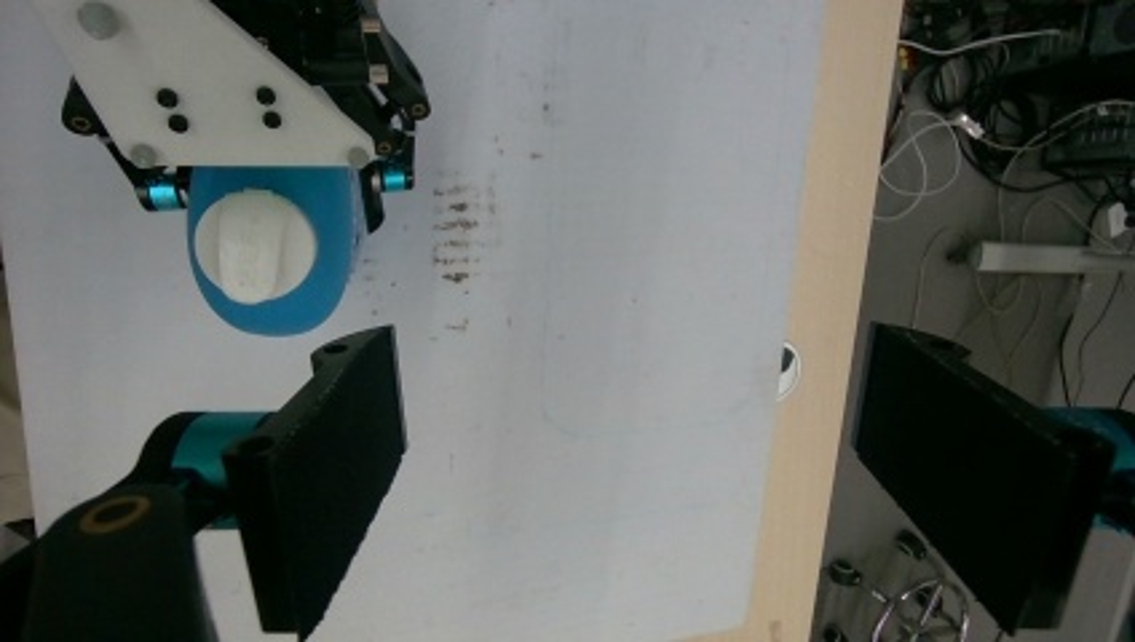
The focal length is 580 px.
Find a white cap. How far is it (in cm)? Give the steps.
Location: (252, 239)
Opposite edges: (215, 284), (293, 207)
Apparent span = sqrt((293 - 215)^2 + (284 - 207)^2) = 110 px
True span ≈ 3.1 cm
Distance from the camera = focal length * true span / apparent span = 580 * 3.1 / 110 = 16.3 cm
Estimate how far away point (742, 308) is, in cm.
45.7
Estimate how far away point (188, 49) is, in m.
0.144
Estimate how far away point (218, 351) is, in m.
0.348
